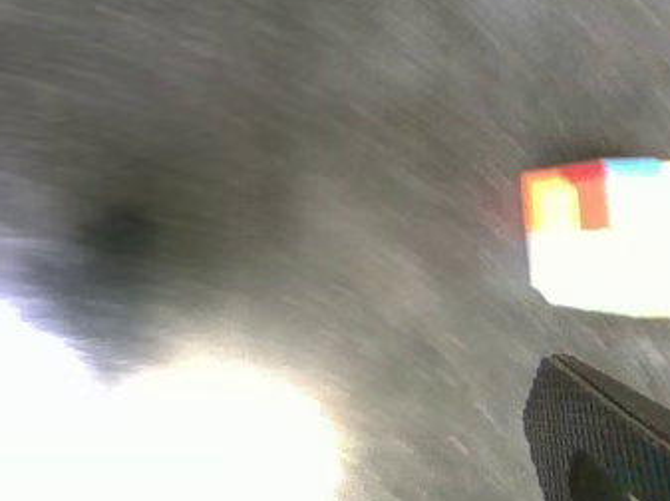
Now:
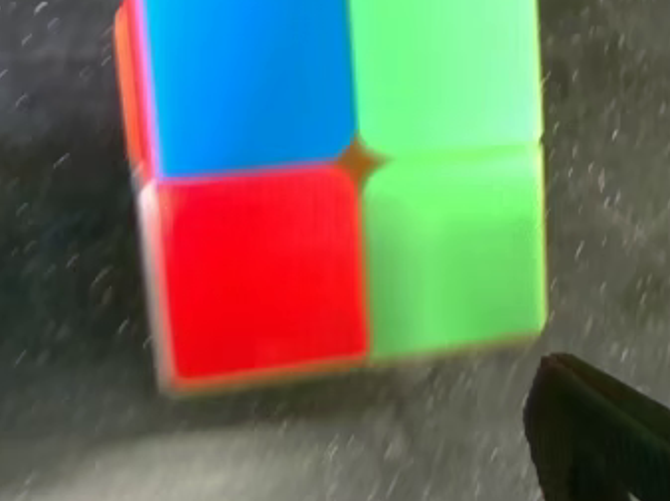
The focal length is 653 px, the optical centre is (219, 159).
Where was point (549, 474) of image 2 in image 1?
on the gripper
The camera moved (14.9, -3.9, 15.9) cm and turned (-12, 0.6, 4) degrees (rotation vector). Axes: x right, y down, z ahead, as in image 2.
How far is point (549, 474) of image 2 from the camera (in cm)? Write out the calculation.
In image 1: it moves with the camera, so can't triangulate
Estimated depth ≈ 9.0 cm
